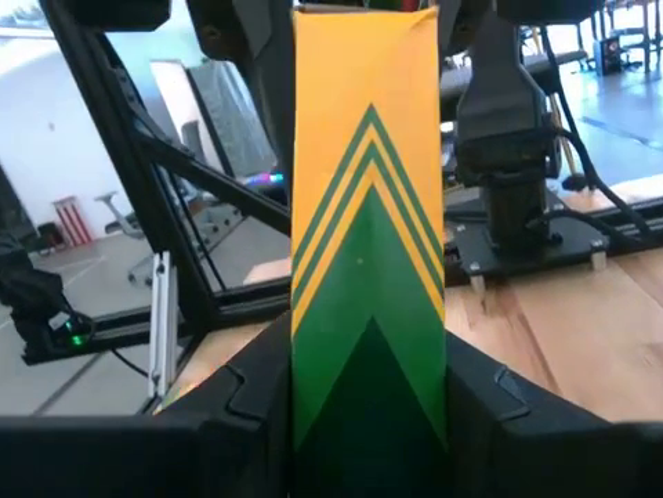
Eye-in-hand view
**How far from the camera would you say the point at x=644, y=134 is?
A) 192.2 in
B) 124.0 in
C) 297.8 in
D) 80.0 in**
B

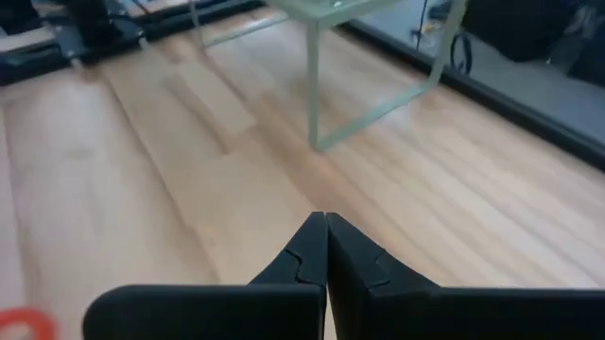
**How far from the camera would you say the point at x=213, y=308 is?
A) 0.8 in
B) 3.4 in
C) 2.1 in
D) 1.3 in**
D

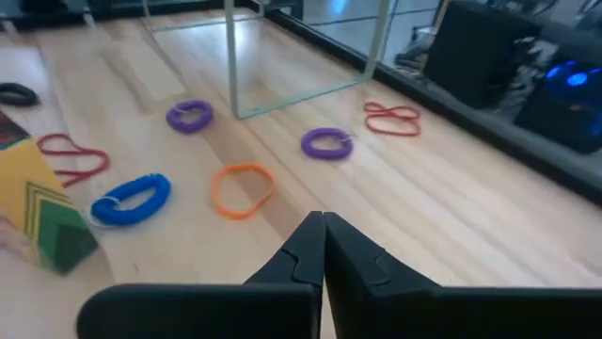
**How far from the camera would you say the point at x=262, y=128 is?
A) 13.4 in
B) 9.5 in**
A

